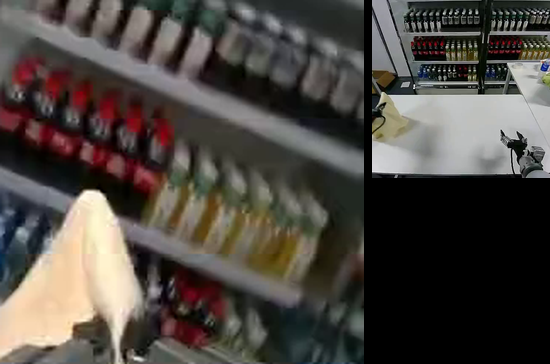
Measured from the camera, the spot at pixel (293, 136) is 137 cm away.
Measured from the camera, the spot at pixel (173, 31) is 132 cm away.
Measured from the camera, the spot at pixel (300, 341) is 143 cm away.
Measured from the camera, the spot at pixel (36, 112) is 132 cm away.
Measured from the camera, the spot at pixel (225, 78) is 137 cm away.
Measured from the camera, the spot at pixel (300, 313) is 146 cm away.
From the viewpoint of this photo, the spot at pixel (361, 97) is 142 cm away.
